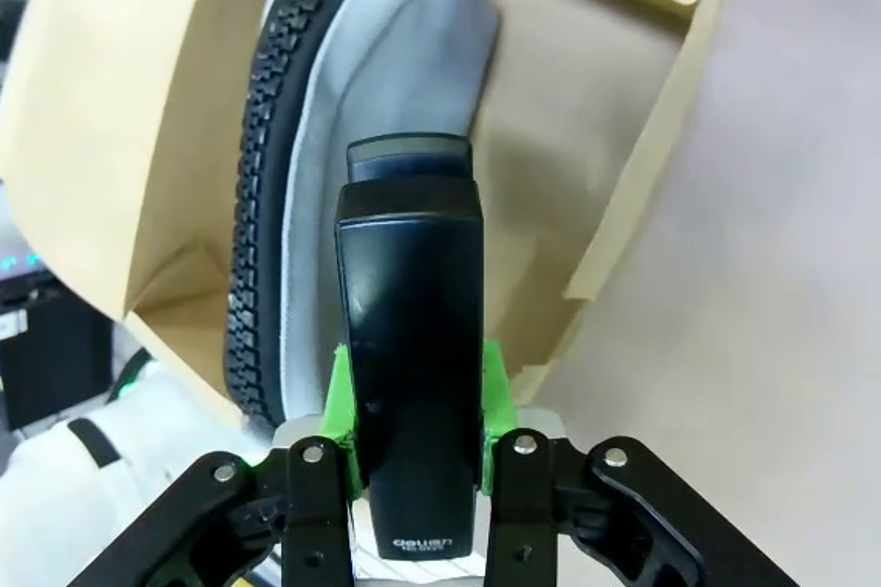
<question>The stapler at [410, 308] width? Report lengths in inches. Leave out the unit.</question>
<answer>1.0</answer>
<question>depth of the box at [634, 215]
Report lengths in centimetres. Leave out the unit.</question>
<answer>16.2</answer>
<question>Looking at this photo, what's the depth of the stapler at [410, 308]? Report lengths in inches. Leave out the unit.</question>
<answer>4.2</answer>
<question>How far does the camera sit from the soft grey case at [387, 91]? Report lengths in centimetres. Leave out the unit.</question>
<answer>19.9</answer>
